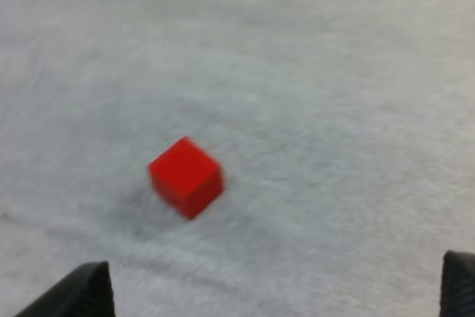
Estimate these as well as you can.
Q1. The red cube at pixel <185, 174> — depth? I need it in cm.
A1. 40.2

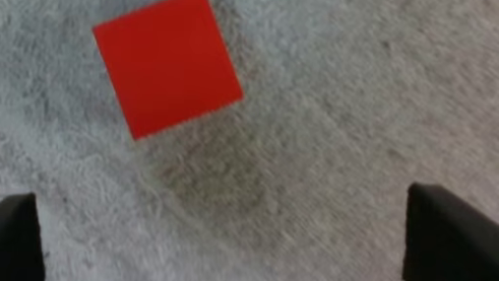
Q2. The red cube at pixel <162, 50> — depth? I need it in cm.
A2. 19.3

